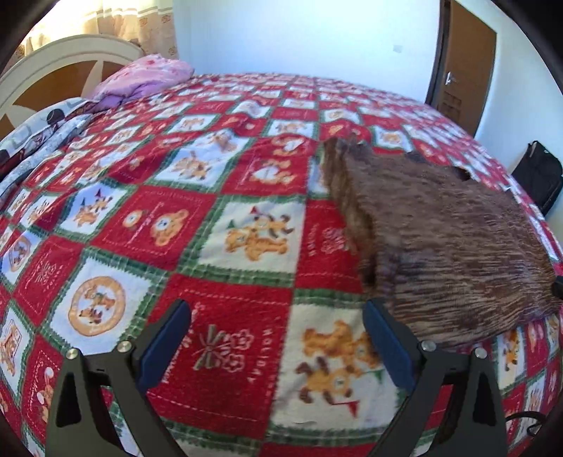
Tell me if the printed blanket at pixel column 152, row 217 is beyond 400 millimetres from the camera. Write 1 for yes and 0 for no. 0
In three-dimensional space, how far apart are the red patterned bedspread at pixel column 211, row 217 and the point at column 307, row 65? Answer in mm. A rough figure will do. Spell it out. Two thousand one hundred forty millimetres
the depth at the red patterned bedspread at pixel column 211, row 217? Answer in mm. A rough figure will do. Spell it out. One hundred seventy-eight millimetres
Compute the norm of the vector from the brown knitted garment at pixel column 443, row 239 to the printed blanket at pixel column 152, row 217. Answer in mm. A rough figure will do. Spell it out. Two hundred fifty-eight millimetres
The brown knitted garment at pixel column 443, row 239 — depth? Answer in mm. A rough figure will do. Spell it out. One hundred forty-three millimetres
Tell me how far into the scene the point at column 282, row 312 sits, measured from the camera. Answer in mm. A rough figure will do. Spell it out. One hundred twenty-six millimetres
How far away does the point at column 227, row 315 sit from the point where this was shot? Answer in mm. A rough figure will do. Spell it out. One hundred twenty-two millimetres
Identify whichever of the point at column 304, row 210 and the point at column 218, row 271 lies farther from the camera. The point at column 304, row 210
